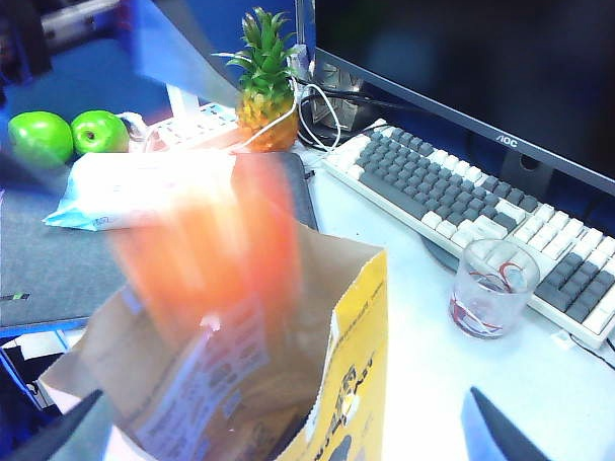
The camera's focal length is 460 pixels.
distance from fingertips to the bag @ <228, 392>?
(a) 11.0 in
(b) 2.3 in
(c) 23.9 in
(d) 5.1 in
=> a
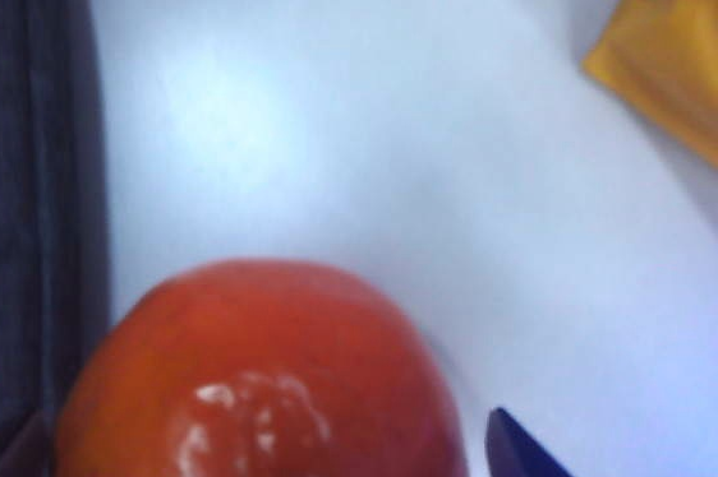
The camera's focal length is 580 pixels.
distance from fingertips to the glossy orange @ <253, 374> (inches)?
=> 0.3 in
